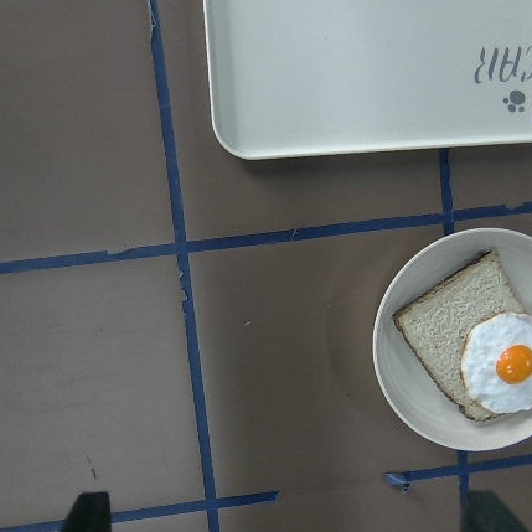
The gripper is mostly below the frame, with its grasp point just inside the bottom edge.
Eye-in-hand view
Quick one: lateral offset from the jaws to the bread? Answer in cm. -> 16.1 centimeters to the right.
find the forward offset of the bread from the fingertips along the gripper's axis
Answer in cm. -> Around 35.1 centimeters to go.
